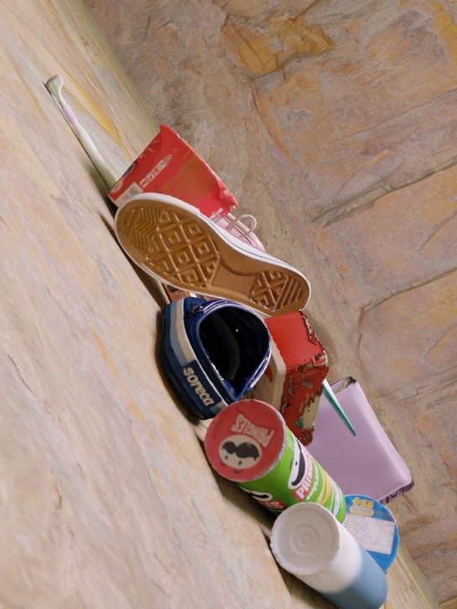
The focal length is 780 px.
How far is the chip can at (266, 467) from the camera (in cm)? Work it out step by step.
Edge pixels: (244, 399), (342, 521)
Actual span across the view ≈ 14.9 cm
Span in the image = √((342 - 244)² + (521 - 399)²) = 156 px
Distance = focal length · actual span / span in the image = 780 · 14.9 / 156 = 74.5 cm
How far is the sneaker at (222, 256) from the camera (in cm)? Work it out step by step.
Edge pixels: (120, 205), (297, 310)
Actual span across the view ≈ 23.3 cm
Span in the image = √((297 - 120)² + (310 - 205)²) = 206 px
Distance = focal length · actual span / span in the image = 780 · 23.3 / 206 = 88.2 cm
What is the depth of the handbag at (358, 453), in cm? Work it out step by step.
Edge pixels: (321, 396), (384, 503)
Actual span across the view ≈ 19.9 cm
Span in the image = √((384 - 321)² + (503 - 396)²) = 124 px
Distance = focal length · actual span / span in the image = 780 · 19.9 / 124 = 125.2 cm
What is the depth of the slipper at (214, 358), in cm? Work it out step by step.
Edge pixels: (211, 299), (211, 418)
Actual span across the view ≈ 11.9 cm
Span in the image = 418 - 299 = 119 px
Distance = focal length · actual span / span in the image = 780 · 11.9 / 119 = 78.0 cm
